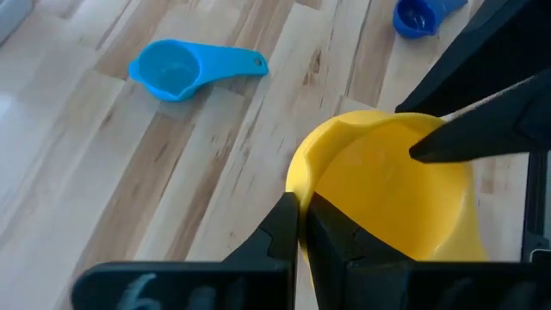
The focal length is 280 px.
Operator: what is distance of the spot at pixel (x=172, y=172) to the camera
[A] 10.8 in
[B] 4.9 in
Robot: A
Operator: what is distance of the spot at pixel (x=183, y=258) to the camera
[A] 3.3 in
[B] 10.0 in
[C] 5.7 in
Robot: B
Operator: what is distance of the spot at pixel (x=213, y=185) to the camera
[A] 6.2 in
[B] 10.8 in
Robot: B
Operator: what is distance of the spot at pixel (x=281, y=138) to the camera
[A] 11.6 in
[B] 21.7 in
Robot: A
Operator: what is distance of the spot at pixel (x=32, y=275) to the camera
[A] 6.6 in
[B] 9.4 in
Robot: B
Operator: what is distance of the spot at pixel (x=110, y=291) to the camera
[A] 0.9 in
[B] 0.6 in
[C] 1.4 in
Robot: C
